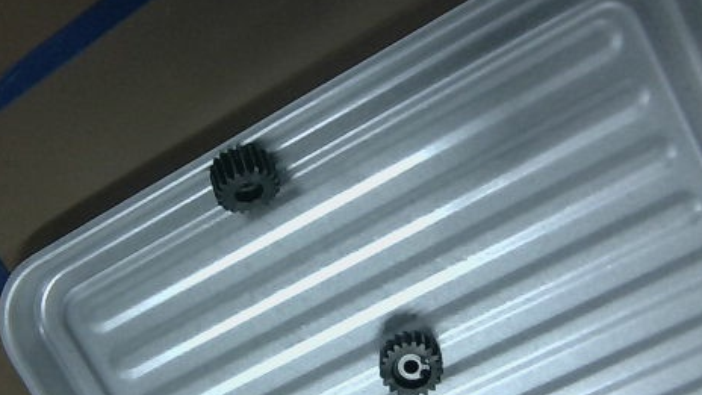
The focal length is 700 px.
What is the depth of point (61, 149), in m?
0.250
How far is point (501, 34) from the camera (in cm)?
22.2
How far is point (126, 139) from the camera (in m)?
0.247
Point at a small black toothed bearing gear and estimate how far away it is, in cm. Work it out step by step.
Location: (410, 360)
Edges: (380, 364), (442, 364)
Size in pixels = 442 - 380 = 62 px
Real size ≈ 2.1 cm
Depth = focal length * real size / size in pixels = 700 * 2.1 / 62 = 23.7 cm
